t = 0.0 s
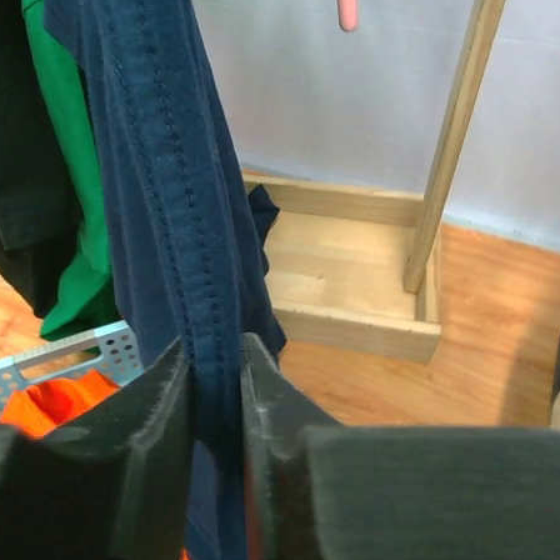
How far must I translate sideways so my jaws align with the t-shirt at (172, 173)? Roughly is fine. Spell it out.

Eight millimetres left.

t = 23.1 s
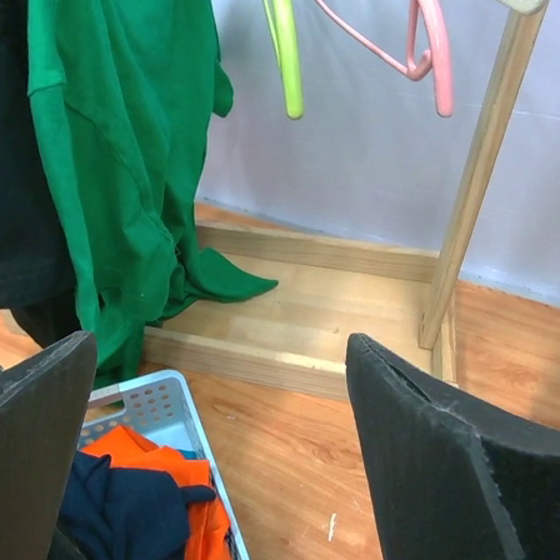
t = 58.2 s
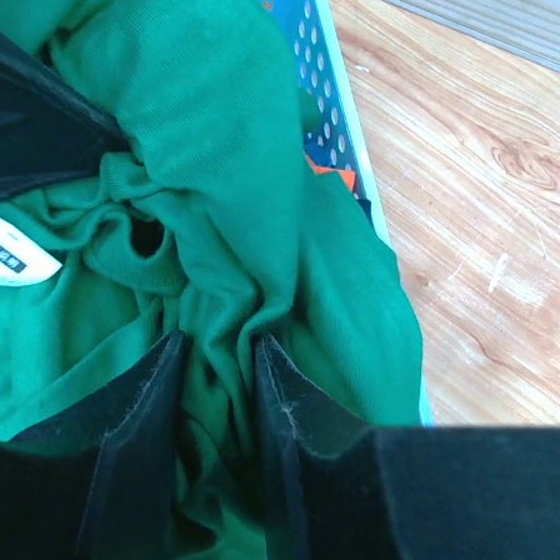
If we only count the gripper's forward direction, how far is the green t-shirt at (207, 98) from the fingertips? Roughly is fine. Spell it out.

Twenty-seven millimetres.

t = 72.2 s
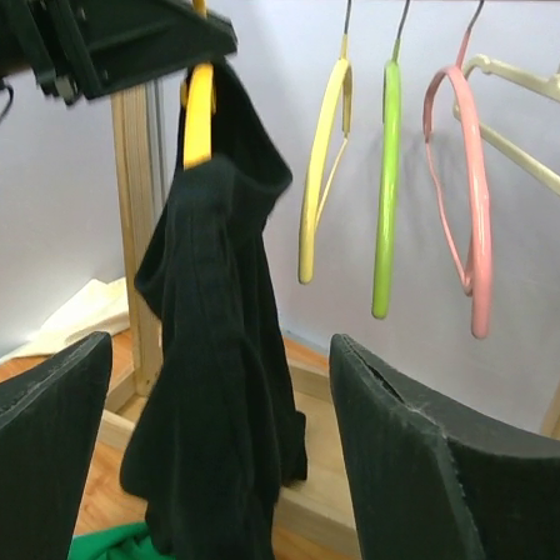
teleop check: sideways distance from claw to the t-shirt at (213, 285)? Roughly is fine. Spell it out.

Three millimetres left.

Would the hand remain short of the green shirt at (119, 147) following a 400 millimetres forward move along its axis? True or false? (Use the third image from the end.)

False.

